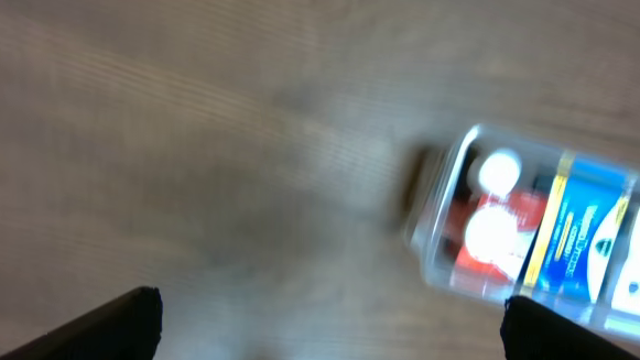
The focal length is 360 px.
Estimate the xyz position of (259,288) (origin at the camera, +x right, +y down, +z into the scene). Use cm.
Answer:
(-6.2, 11.2, 36.9)

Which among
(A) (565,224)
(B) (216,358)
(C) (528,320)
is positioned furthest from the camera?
(B) (216,358)

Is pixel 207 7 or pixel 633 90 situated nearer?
pixel 207 7

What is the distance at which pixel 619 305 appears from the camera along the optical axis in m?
0.345

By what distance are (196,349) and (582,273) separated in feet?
1.308

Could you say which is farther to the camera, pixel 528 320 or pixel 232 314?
pixel 232 314

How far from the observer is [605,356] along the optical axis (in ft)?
0.200

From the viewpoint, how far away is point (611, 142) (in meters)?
0.376

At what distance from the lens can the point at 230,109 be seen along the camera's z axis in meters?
0.358

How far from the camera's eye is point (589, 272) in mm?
346

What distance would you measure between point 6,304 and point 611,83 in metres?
0.665

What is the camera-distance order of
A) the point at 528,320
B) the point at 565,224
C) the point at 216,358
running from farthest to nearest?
1. the point at 216,358
2. the point at 565,224
3. the point at 528,320

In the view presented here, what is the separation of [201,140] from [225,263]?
126 millimetres

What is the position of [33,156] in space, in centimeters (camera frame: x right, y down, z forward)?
(-27.7, -2.2, 35.2)

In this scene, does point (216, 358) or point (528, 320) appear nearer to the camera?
point (528, 320)

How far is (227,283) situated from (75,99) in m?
0.233

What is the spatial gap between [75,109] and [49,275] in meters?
0.167

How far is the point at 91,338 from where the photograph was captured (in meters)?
0.070

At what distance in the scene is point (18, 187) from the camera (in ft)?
1.159

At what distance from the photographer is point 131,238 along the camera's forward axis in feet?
1.183

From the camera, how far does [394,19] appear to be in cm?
35.9

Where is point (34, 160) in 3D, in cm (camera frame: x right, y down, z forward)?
(-27.6, -1.9, 35.2)

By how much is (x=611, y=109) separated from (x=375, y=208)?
11.06 inches
